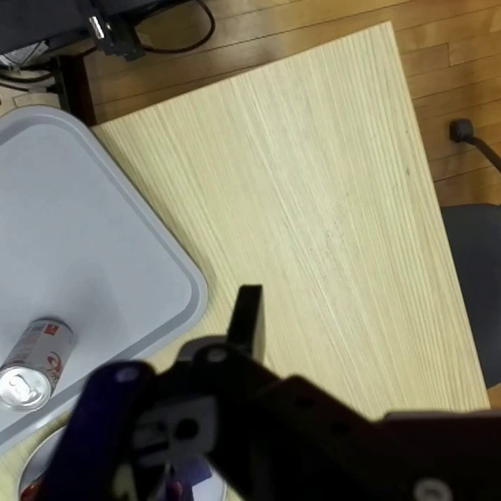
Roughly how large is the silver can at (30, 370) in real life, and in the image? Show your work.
True size ≈ 10.5 cm
Edges: (10, 408), (58, 321)
Apparent size = √((58 - 10)² + (408 - 321)²) = 99 px
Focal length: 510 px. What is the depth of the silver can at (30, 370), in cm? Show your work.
Distance from the camera = focal length × true size / apparent size = 510 × 10.5 / 99 = 54.1 cm
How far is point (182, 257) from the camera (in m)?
0.593
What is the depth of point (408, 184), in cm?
63.9
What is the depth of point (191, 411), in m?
0.103
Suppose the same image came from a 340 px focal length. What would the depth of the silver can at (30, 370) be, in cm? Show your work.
Distance from the camera = focal length × true size / apparent size = 340 × 10.5 / 99 = 36.1 cm
